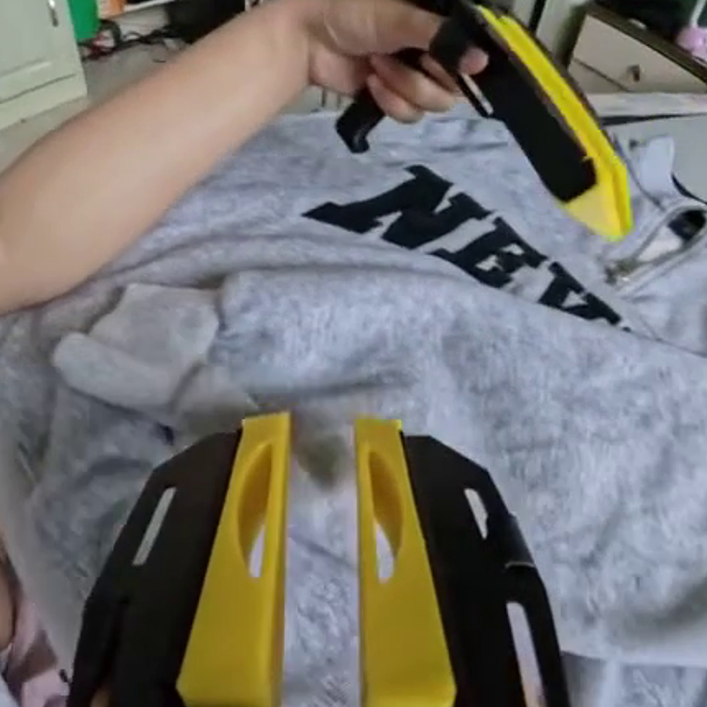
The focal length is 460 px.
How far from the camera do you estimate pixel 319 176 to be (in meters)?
0.344

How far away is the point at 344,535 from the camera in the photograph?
0.181 m

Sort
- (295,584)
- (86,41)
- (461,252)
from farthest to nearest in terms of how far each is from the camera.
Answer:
1. (86,41)
2. (461,252)
3. (295,584)

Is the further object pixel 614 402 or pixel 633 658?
pixel 614 402

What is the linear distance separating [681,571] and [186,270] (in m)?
0.331

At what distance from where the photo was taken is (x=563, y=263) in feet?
1.062

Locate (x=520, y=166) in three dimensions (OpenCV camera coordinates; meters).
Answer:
(0.153, -0.174, 0.402)

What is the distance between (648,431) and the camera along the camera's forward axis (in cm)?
24.6

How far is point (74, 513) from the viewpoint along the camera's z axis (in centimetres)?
16.9

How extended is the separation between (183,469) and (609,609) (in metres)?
0.205

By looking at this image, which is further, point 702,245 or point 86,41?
point 86,41

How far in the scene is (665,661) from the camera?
0.168m

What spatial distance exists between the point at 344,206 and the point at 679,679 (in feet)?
1.153

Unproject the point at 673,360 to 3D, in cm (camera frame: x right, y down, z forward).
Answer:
(22.5, -0.2, 28.6)

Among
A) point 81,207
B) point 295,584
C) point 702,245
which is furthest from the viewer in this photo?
point 702,245

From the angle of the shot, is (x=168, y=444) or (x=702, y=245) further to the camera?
(x=702, y=245)

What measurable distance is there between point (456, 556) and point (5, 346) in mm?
264

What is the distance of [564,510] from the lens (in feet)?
0.675

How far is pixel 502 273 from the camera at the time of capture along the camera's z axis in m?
0.304

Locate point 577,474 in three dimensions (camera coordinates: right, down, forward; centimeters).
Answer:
(11.6, 5.8, 21.9)

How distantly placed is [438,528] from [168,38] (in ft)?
8.507

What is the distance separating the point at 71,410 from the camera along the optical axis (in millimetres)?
198

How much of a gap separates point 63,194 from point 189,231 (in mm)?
94
